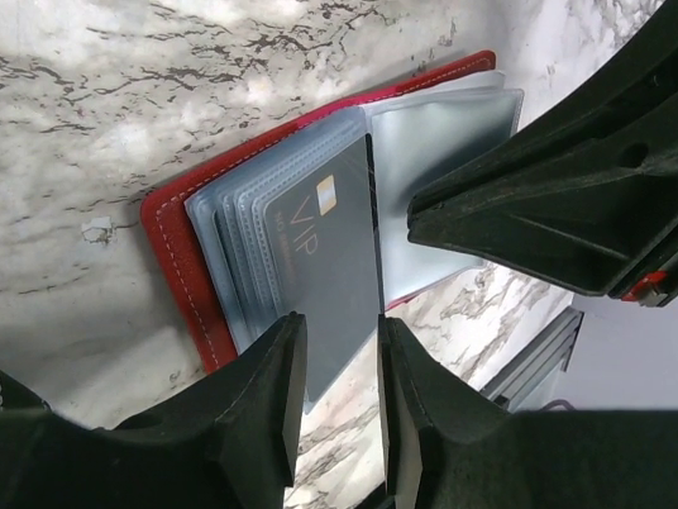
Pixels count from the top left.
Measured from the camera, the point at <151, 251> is 13.8 cm away.
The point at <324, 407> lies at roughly 23.5 cm from the camera.
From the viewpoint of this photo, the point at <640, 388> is 58.6 cm away.
